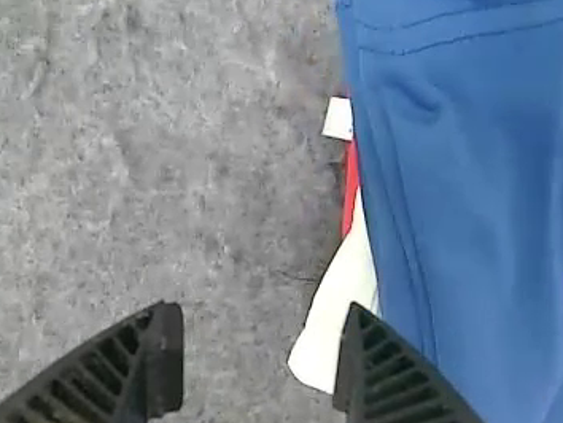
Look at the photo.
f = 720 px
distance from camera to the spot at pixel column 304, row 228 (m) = 0.272
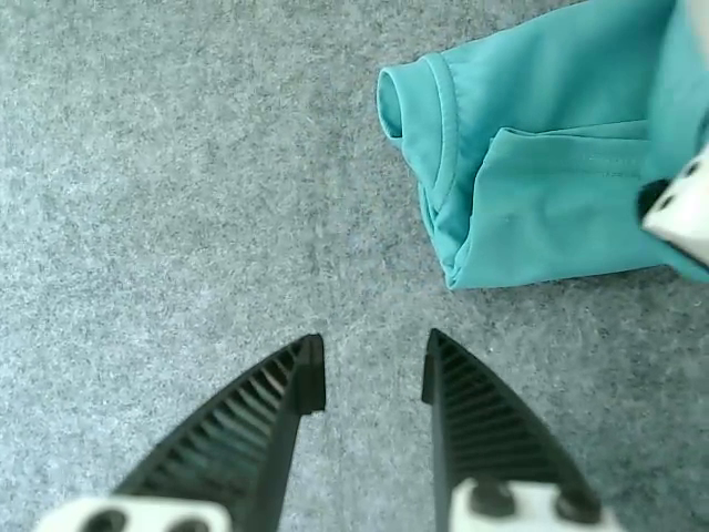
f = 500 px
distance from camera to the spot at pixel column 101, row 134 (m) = 0.299
